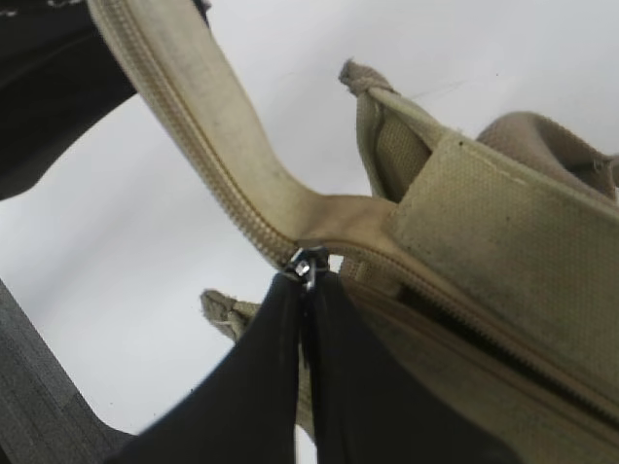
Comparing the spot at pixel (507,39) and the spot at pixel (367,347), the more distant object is the spot at pixel (507,39).
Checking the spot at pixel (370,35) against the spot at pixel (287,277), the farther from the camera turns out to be the spot at pixel (370,35).
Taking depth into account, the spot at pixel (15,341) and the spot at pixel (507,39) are 1361mm apart.
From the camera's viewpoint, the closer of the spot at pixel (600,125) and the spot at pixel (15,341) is the spot at pixel (600,125).
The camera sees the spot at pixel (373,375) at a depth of 77mm.
